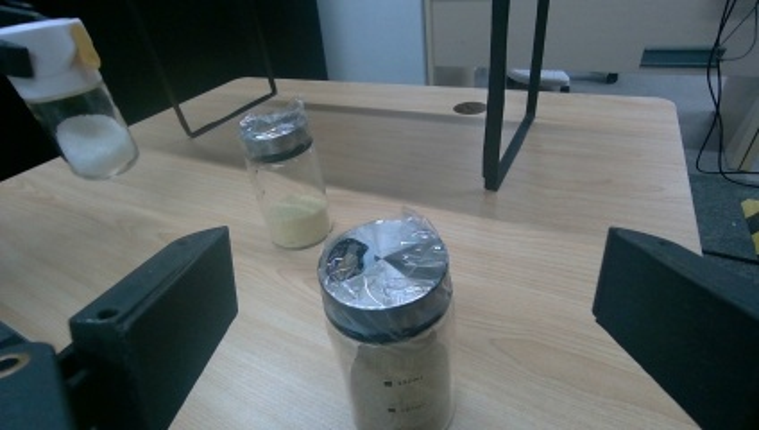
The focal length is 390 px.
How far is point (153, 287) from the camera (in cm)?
6.8
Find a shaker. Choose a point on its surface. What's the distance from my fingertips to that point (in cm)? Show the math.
Where the fingertips would meet: at (409, 239), depth ≈ 11.2 cm
Shaker: at (76, 99), depth ≈ 41.0 cm
Ahead = object depth − fingertip depth = 41.0 − 11.2 = 29.8 cm
Right of the fingertips ≈ -33.0 cm
Down from the fingertips ≈ -13.0 cm
Distance = √(ahead² + right² + down²) = √(29.8² + (-33.0)² + (-13.0)²) = 46.3 cm
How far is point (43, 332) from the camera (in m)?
0.35
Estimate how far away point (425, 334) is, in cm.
19.0
